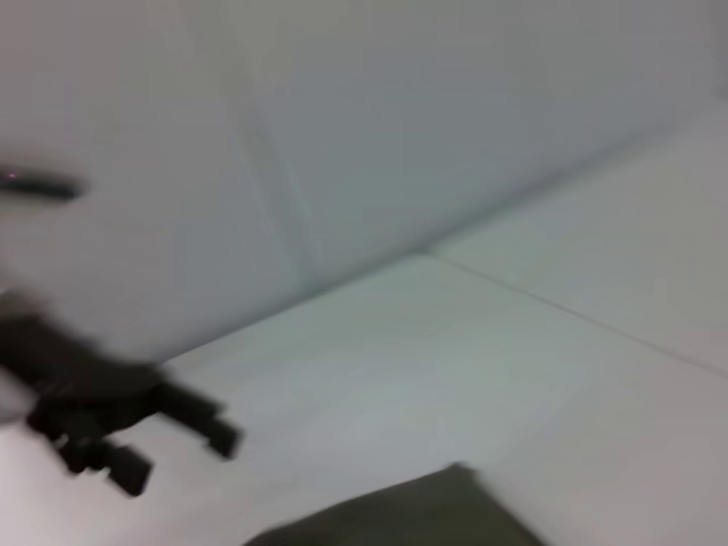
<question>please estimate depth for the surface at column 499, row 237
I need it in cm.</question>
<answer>Looks like 85.9 cm.</answer>
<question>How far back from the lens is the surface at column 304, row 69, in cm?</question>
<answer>About 80.8 cm from the camera.</answer>
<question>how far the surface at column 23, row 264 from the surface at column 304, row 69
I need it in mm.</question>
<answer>About 375 mm, straight-line.</answer>
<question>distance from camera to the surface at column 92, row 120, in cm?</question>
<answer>Roughly 72.1 cm from the viewpoint.</answer>
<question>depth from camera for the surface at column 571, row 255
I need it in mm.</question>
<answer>Maybe 754 mm.</answer>
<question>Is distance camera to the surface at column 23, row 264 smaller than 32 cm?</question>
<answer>No</answer>
